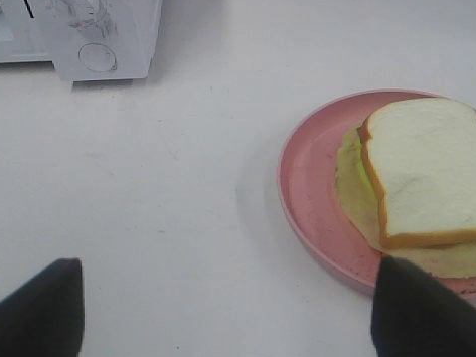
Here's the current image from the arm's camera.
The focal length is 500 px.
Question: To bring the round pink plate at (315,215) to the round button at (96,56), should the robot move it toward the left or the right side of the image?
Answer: left

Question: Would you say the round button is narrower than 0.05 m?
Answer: yes

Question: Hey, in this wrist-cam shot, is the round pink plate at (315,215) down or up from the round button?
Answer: down

